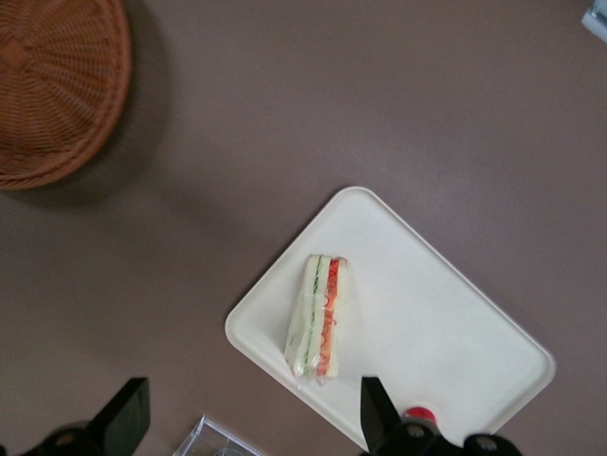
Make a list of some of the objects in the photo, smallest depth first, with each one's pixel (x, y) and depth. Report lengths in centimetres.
wrapped sandwich: [311, 341], 39.0 cm
brown wicker basket: [65, 65], 41.2 cm
white rectangular tray: [410, 320], 46.9 cm
red round object: [425, 413], 47.8 cm

